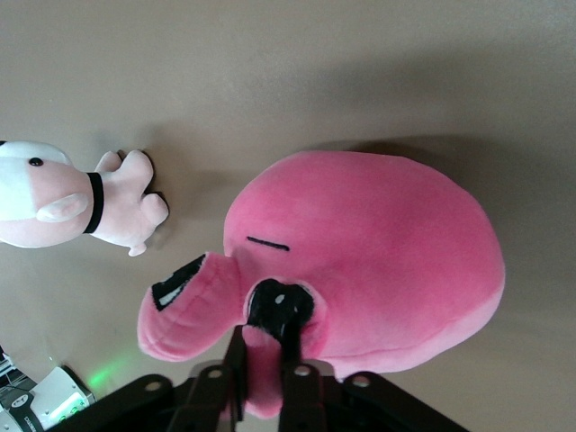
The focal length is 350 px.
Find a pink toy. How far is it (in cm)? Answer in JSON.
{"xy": [391, 249], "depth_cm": 18.0}
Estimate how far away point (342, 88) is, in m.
0.275
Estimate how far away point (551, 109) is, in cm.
21.2
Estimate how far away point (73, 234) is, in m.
0.376
